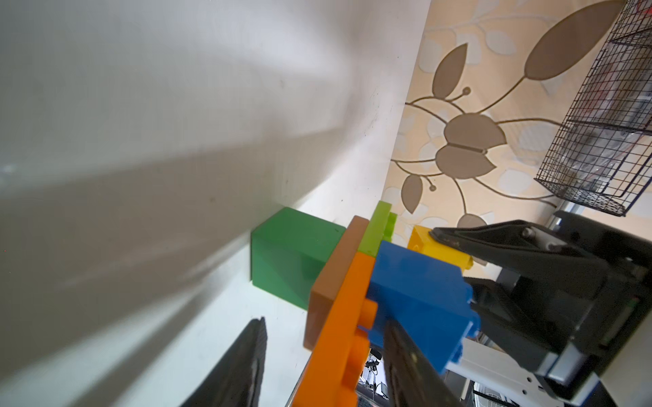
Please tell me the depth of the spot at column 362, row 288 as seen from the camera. 85 mm
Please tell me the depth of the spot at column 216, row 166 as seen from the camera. 78 mm
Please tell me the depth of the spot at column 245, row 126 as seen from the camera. 83 mm
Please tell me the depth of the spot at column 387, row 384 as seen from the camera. 88 mm
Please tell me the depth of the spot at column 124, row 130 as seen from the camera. 51 mm
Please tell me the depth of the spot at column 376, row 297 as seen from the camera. 91 mm
